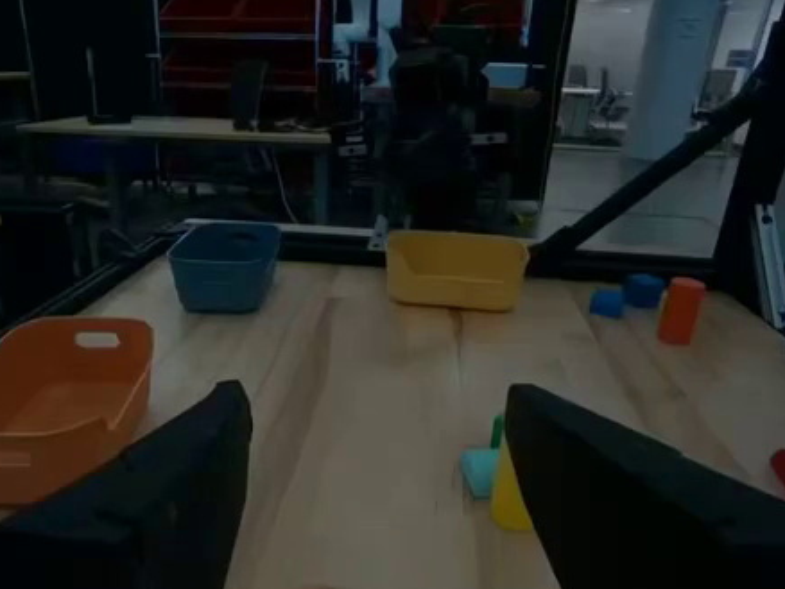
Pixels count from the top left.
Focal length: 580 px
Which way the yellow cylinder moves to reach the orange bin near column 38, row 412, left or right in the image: left.
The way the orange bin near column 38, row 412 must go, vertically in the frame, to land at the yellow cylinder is down.
